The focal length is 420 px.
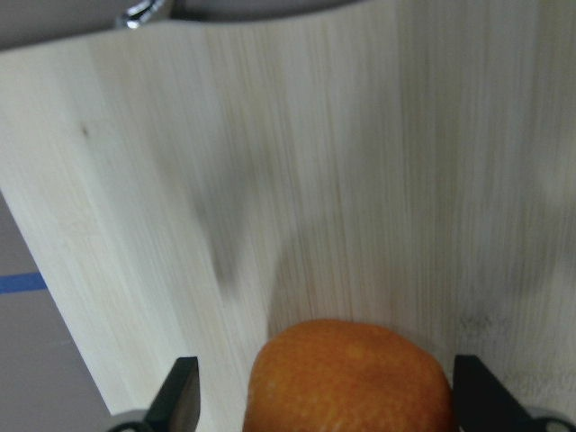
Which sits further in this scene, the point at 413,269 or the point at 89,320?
the point at 89,320

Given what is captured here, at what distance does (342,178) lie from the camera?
5.03 inches

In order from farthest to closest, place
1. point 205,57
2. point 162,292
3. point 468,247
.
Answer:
point 162,292, point 468,247, point 205,57

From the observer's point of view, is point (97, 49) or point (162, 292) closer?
point (97, 49)

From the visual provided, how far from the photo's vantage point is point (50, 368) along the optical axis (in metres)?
0.199

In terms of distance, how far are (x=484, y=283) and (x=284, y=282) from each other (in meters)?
0.068

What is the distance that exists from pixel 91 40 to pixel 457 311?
14.7cm

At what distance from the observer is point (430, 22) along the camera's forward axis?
4.19 inches

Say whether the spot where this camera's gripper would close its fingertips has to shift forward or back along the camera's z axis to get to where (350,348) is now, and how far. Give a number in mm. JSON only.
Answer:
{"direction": "back", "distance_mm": 19}

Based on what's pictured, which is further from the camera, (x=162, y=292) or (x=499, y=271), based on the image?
(x=162, y=292)

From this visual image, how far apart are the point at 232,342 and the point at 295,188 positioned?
74 millimetres

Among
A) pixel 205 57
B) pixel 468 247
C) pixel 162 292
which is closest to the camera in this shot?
pixel 205 57

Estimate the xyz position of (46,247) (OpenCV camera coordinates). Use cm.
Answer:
(-9.3, 1.2, 15.7)

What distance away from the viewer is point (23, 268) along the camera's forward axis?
0.168 metres

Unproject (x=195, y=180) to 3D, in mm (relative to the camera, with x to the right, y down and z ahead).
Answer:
(-31, -11, 136)

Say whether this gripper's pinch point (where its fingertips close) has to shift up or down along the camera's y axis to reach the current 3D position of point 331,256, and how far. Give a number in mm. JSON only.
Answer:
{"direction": "up", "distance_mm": 44}

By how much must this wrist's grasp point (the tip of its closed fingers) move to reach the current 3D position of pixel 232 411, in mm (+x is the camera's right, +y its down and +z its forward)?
(-39, 31, 29)

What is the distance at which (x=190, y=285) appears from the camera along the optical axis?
0.519 ft

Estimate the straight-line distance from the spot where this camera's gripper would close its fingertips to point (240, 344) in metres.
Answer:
0.034

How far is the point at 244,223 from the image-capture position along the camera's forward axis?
14.1 cm

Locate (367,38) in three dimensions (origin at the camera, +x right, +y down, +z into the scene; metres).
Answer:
(0.020, -0.046, 0.109)

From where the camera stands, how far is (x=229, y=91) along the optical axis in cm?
11.9

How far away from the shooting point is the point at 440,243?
13.6cm

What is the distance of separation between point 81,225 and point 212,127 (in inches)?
2.59

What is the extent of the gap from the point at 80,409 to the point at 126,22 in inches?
7.52

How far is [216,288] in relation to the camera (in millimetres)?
157

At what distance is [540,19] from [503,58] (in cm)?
1.2
